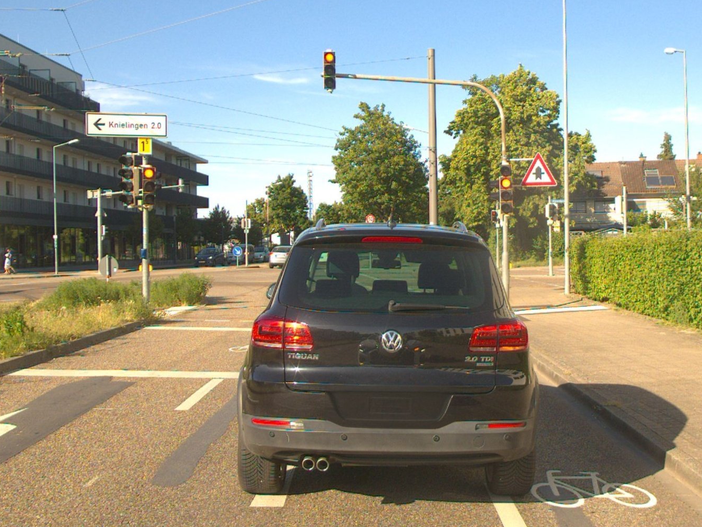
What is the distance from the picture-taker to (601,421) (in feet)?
25.5

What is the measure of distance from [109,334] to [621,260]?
10.9 metres

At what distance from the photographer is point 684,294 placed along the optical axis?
47.4 feet

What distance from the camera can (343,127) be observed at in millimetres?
68854

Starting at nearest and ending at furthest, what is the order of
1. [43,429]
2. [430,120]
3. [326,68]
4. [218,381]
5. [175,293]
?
1. [43,429]
2. [218,381]
3. [326,68]
4. [175,293]
5. [430,120]

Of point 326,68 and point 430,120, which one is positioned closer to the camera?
point 326,68

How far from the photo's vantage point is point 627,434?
23.0ft

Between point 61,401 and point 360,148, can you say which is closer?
point 61,401

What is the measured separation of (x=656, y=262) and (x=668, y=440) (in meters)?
9.86

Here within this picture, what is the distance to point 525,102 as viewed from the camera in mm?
49590

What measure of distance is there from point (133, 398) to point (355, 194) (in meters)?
59.1

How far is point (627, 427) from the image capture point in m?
7.11

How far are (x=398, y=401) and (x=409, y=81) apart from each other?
1565 cm

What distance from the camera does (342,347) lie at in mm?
4701

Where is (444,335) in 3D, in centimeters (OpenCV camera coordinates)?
(52, 38, 471)

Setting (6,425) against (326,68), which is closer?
(6,425)

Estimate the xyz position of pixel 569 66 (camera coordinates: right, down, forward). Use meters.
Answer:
(6.08, -5.23, 23.21)

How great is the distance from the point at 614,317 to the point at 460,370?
41.7 ft

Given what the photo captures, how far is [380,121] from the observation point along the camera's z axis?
217ft

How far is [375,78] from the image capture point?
63.9 feet

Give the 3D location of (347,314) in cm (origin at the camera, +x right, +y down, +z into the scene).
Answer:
(-2, 27, 474)

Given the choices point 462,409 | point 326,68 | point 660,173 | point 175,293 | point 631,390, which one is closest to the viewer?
point 462,409

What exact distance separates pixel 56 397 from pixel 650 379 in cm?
611
